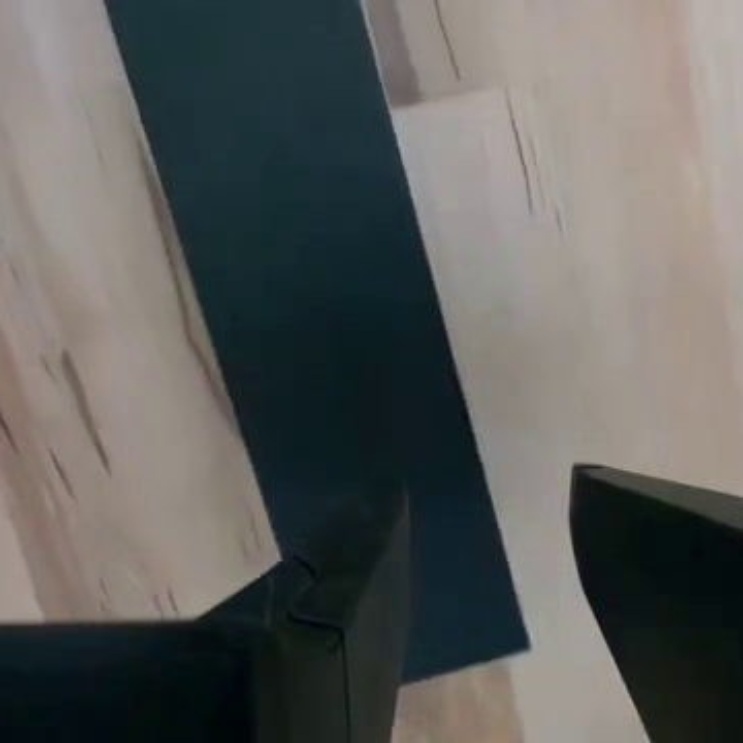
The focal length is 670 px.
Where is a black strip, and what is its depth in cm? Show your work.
Position in the image: (252, 75)
Endpoints: (218, 353), (432, 290)
Apparent size = √((432 - 218)² + (353 - 290)²) = 223 px
True size ≈ 6.4 cm
Distance from the camera = focal length · true size / apparent size = 670 · 6.4 / 223 = 19.2 cm
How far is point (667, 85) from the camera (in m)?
0.194
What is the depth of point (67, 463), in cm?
19.6
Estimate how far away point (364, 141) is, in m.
0.188
